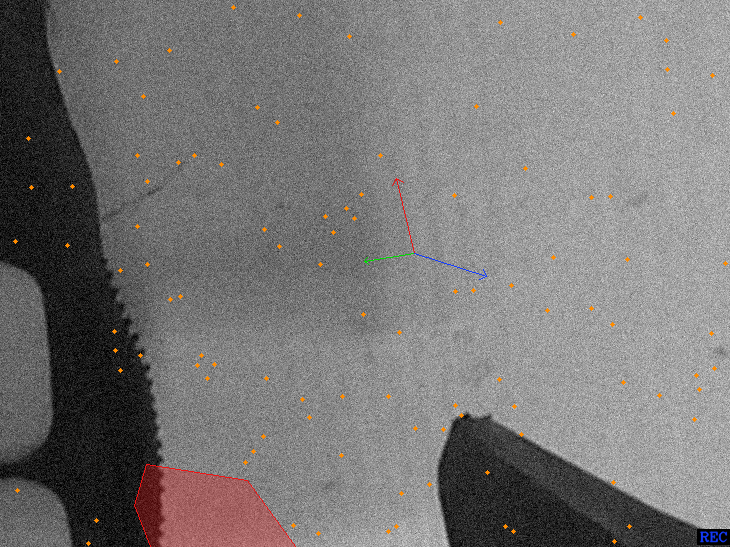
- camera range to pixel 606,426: 19 centimeters
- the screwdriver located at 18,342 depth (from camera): 13 centimeters
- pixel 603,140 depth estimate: 17 centimeters
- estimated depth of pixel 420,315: 17 centimeters
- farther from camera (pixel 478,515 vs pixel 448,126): pixel 448,126
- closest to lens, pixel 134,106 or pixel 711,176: pixel 134,106
